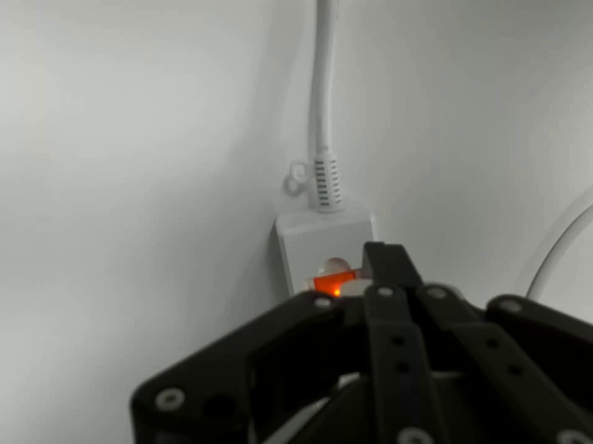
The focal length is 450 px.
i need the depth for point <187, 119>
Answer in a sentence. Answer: The distance from the camera to point <187, 119> is 24.2 centimetres.
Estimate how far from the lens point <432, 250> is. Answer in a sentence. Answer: Point <432, 250> lies at roughly 26.7 centimetres from the camera.
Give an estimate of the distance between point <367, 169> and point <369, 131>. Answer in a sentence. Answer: The distance separating point <367, 169> and point <369, 131> is roughly 2.1 centimetres.
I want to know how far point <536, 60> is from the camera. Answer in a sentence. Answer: Point <536, 60> lies at roughly 24.4 centimetres from the camera.
